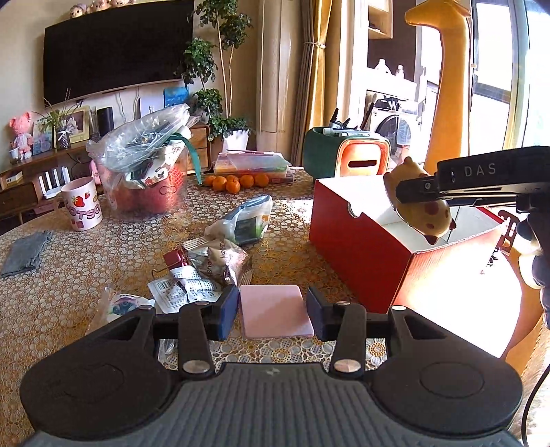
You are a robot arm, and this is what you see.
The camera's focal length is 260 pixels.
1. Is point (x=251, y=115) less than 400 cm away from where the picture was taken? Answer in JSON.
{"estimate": true}
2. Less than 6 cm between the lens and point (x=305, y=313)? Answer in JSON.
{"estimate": false}
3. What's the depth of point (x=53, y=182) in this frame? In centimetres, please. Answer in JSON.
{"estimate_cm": 140}
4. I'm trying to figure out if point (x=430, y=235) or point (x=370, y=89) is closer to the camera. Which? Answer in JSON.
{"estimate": "point (x=430, y=235)"}
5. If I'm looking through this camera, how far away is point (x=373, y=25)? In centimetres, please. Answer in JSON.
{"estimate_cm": 175}
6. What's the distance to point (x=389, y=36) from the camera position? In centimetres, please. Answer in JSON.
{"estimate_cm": 175}
